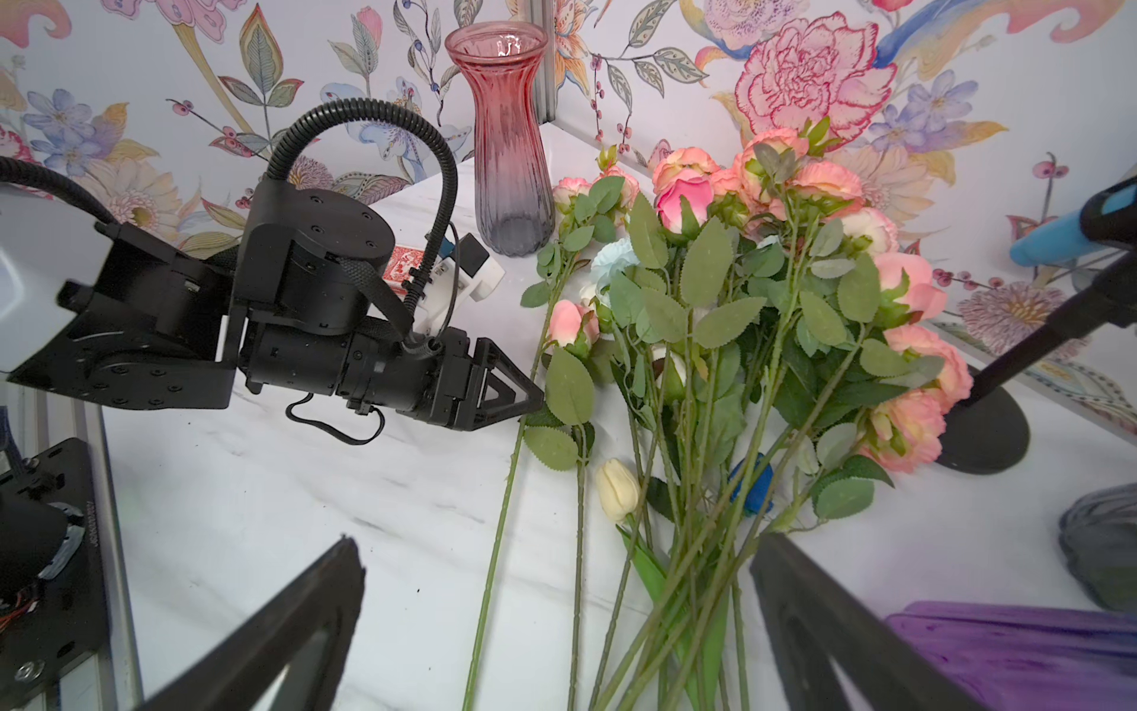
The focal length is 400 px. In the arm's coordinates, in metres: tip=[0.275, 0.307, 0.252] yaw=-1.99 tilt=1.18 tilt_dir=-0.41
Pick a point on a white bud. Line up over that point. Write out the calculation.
White bud: at (617, 484)
Going straight down, the gripper lands at: (564, 662)
Offset right in the picture: about 0.043 m
Offset up in the picture: about 0.101 m
Picture right, in the arm's axes = (cos(yaw), sin(yaw)) = (cos(-1.99), sin(-1.99)) = (-0.407, -0.913)
Picture up, in the arm's axes = (-sin(yaw), cos(yaw)) = (0.913, -0.407)
Move = offset right * picture right + offset up * picture up = 0.043 * (-0.407, -0.913) + 0.101 * (0.913, -0.407) = (0.075, -0.080) m
Target = tip + move = (0.275, 0.307) + (0.075, -0.080) = (0.350, 0.227) m
Distance to move = sqrt(0.075^2 + (-0.080)^2) = 0.110 m
Lined up before the move (within 0.02 m)? 0.110 >= 0.02, so no
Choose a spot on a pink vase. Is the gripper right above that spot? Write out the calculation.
Pink vase: at (515, 179)
Going straight down, the gripper lands at: (564, 662)
Offset right in the picture: about -0.052 m
Offset up in the picture: about 0.400 m
Picture right, in the arm's axes = (cos(yaw), sin(yaw)) = (cos(-1.99), sin(-1.99)) = (-0.407, -0.913)
Picture up, in the arm's axes = (-sin(yaw), cos(yaw)) = (0.913, -0.407)
Move = offset right * picture right + offset up * picture up = -0.052 * (-0.407, -0.913) + 0.400 * (0.913, -0.407) = (0.386, -0.115) m
Target = tip + move = (0.275, 0.307) + (0.386, -0.115) = (0.661, 0.192) m
Distance to move = sqrt(0.386^2 + (-0.115)^2) = 0.403 m
Lined up (within 0.02 m)? 0.403 >= 0.02, so no
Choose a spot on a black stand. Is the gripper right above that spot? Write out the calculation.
Black stand: at (985, 440)
Going straight down, the gripper lands at: (564, 662)
Offset right in the picture: about 0.363 m
Offset up in the picture: about 0.143 m
Picture right, in the arm's axes = (cos(yaw), sin(yaw)) = (cos(-1.99), sin(-1.99)) = (-0.407, -0.913)
Picture up, in the arm's axes = (-sin(yaw), cos(yaw)) = (0.913, -0.407)
Move = offset right * picture right + offset up * picture up = 0.363 * (-0.407, -0.913) + 0.143 * (0.913, -0.407) = (-0.017, -0.390) m
Target = tip + move = (0.275, 0.307) + (-0.017, -0.390) = (0.258, -0.083) m
Distance to move = sqrt((-0.017)^2 + (-0.390)^2) = 0.390 m
Lined up (within 0.02 m)? 0.390 >= 0.02, so no
